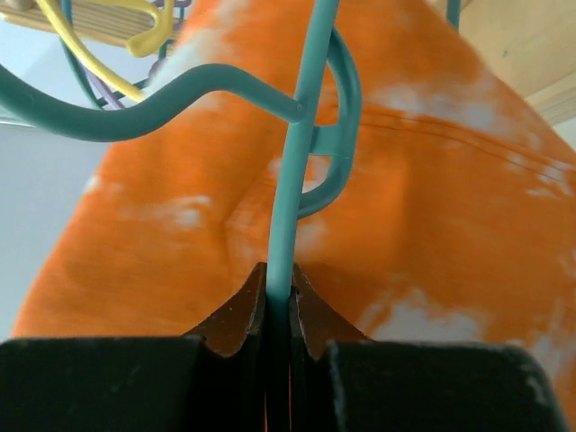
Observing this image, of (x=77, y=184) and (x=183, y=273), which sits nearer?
(x=183, y=273)

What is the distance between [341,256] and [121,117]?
0.09m

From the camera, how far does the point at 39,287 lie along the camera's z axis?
148 millimetres

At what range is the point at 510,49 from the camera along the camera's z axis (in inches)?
16.29

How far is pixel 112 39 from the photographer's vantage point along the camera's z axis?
1.349 ft

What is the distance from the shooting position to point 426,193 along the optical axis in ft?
0.50

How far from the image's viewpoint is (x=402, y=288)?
0.476ft

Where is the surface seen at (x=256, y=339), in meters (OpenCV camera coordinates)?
(-0.006, 0.025, 0.073)

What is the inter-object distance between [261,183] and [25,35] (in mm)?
788

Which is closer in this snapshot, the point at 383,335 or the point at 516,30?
the point at 383,335

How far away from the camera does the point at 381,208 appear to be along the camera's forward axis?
0.491 feet

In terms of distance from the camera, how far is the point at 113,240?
147 millimetres

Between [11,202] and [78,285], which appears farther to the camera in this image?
[11,202]

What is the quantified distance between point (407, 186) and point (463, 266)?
0.134 ft

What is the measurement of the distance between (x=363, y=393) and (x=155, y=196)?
13.8cm

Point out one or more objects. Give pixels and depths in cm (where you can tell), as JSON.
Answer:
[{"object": "hanger", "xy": [306, 135]}, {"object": "trousers", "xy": [450, 225], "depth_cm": 15.1}]

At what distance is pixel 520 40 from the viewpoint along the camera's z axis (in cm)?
40.1

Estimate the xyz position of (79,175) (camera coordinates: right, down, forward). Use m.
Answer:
(-0.565, -0.119, 0.948)
